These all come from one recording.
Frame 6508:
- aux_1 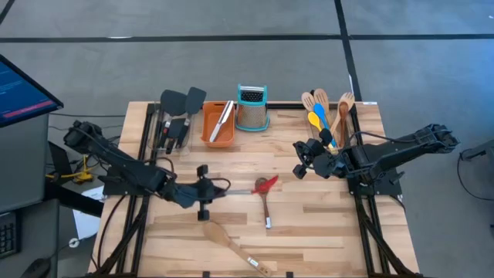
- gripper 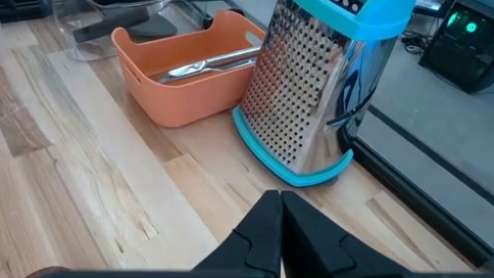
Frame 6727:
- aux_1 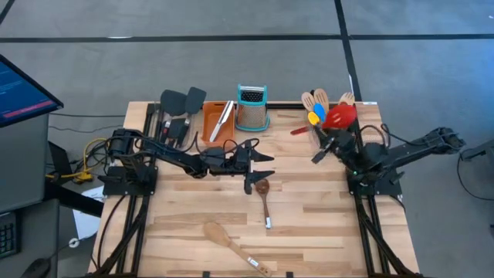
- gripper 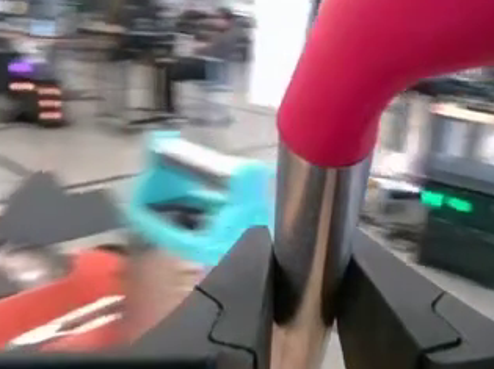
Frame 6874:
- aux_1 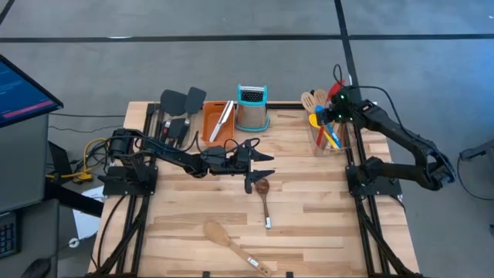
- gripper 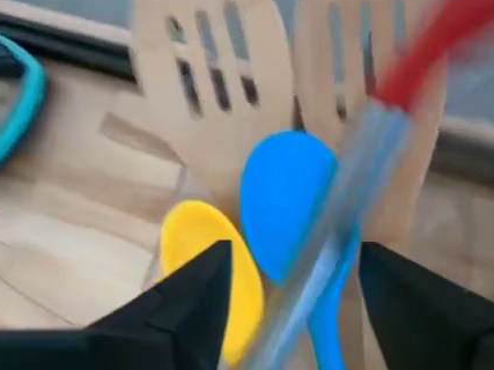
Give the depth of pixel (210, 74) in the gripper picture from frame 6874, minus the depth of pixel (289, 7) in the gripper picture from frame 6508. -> -161mm
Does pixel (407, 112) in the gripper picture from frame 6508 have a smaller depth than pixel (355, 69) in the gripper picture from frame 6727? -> No
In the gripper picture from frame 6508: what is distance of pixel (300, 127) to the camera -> About 354mm
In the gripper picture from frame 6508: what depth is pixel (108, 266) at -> About 298mm
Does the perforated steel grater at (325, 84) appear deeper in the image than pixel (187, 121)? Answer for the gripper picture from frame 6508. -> No
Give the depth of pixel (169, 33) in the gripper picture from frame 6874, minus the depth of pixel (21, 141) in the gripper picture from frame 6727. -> -4276mm
